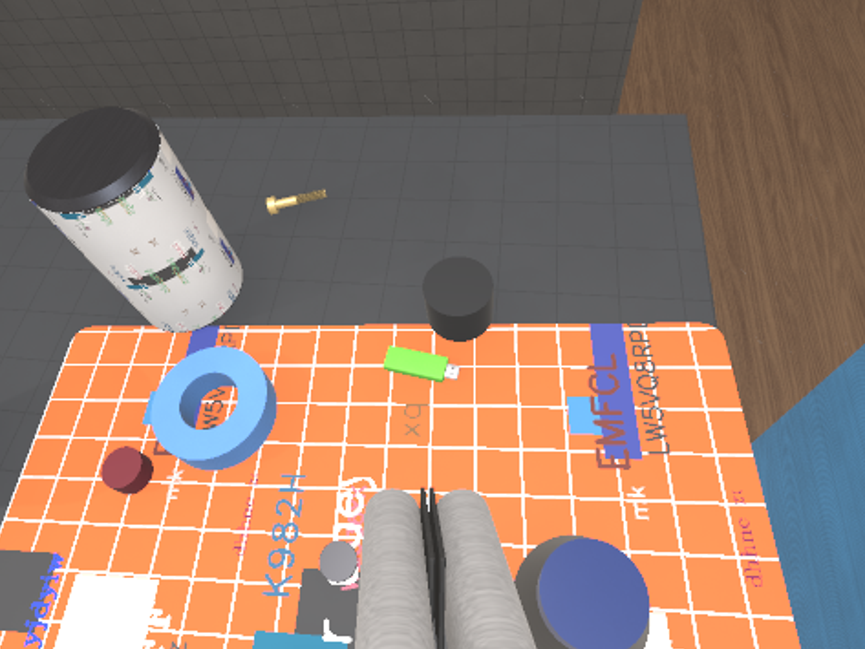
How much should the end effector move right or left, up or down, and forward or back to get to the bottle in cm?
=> 4.8 cm to the right / 5.2 cm down / 5.1 cm forward
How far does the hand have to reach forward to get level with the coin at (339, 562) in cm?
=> 15.6 cm
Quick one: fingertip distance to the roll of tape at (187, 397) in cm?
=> 24.2 cm
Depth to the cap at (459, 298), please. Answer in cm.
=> 31.8 cm
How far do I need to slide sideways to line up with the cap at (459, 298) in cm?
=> 3.1 cm to the right
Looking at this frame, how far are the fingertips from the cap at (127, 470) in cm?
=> 24.5 cm
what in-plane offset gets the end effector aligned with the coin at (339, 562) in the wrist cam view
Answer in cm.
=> 2.9 cm to the left / 10.4 cm down
